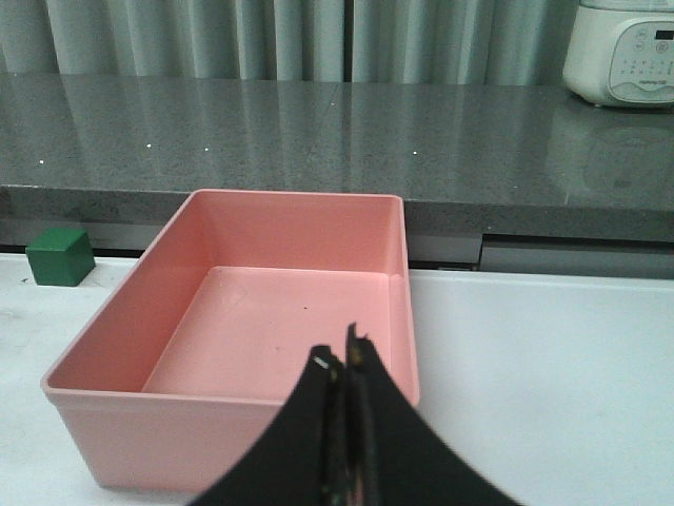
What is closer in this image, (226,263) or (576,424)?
(576,424)

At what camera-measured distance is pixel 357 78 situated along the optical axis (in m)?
1.151

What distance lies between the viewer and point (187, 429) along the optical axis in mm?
335

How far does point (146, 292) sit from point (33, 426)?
138 millimetres

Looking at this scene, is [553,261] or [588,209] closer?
[588,209]

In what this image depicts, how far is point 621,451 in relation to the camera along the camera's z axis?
409 mm

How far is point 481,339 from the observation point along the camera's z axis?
0.523 meters

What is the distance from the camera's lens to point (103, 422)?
338 millimetres

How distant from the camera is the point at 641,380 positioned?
0.476 m

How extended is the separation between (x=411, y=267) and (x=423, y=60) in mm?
638

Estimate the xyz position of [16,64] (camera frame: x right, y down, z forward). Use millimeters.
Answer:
(-727, -403, 1198)

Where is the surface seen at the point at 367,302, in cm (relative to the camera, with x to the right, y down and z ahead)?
(3.7, 6.8, 57.4)

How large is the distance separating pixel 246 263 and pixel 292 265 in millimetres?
55

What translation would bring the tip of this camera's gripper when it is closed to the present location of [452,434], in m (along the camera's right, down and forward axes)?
(0.093, 0.125, 0.306)

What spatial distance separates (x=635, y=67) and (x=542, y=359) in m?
0.616

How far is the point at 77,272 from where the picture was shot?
608mm

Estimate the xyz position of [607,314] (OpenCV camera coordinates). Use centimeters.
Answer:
(29.3, 7.9, 56.1)

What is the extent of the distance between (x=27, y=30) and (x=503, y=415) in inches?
50.42

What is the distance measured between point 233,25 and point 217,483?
1205mm

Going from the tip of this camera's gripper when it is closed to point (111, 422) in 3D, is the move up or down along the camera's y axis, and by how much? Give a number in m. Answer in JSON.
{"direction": "down", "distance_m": 0.085}

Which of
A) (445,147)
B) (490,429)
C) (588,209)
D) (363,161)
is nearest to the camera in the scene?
(490,429)

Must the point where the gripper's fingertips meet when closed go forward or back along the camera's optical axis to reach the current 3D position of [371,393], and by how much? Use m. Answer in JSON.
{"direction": "back", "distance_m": 0.027}

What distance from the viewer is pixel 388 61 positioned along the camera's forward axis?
1148mm

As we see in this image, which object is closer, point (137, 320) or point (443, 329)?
point (137, 320)

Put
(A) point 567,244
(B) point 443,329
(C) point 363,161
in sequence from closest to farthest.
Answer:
(B) point 443,329 → (A) point 567,244 → (C) point 363,161

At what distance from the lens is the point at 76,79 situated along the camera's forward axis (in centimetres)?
110.2

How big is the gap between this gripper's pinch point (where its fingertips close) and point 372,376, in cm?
2.3
